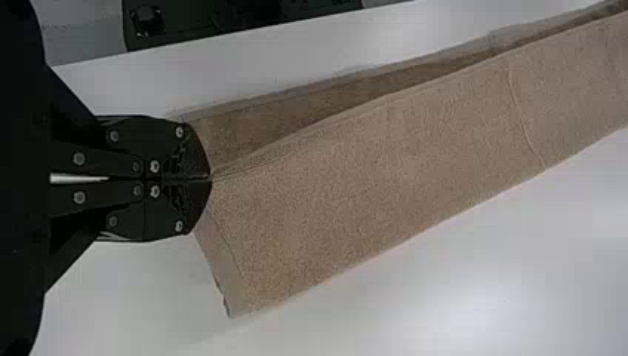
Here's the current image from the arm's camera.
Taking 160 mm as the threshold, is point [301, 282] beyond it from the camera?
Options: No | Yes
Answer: Yes
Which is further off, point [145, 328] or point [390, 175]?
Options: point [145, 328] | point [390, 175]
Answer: point [390, 175]
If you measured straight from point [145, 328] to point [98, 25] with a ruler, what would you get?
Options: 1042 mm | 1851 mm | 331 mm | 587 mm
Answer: 1042 mm
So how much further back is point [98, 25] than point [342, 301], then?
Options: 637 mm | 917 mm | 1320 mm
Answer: 637 mm
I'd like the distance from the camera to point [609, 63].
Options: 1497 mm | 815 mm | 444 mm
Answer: 444 mm
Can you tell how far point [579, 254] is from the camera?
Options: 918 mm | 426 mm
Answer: 426 mm
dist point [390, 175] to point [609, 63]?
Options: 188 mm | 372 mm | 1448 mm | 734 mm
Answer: 372 mm
